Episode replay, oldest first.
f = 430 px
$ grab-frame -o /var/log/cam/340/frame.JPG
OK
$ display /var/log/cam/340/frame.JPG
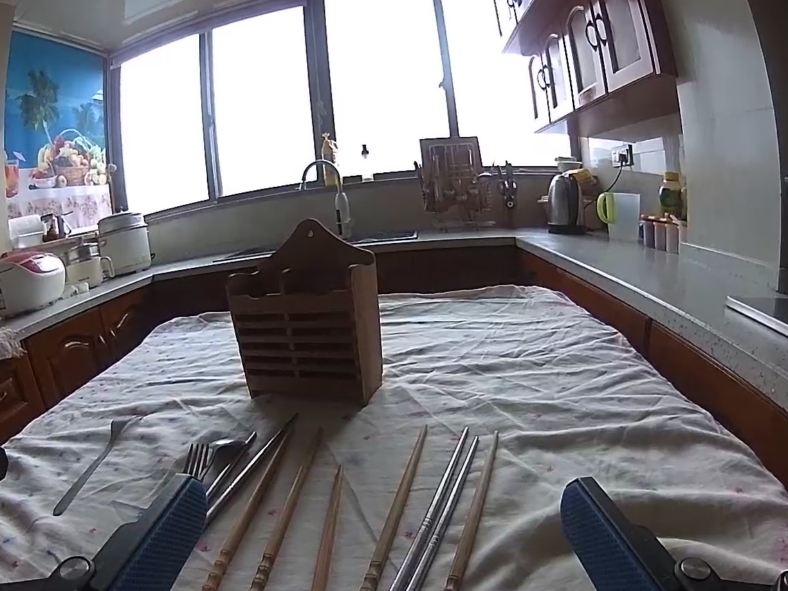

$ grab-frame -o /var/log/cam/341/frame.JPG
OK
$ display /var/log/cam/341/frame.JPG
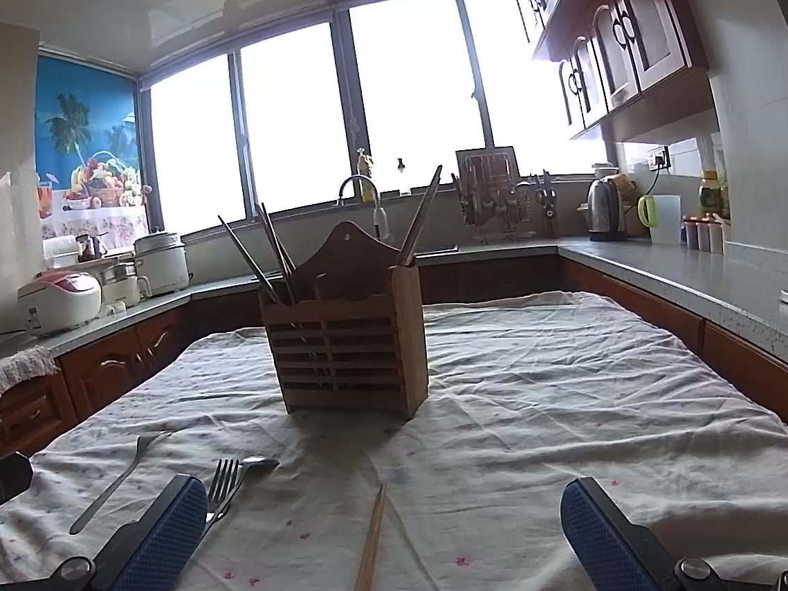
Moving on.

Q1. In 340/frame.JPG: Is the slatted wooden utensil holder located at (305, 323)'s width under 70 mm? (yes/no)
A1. No

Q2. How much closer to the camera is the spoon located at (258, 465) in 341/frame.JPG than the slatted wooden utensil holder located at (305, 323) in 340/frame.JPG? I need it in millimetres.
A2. 87

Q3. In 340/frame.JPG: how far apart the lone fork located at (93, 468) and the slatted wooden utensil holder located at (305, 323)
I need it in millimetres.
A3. 262

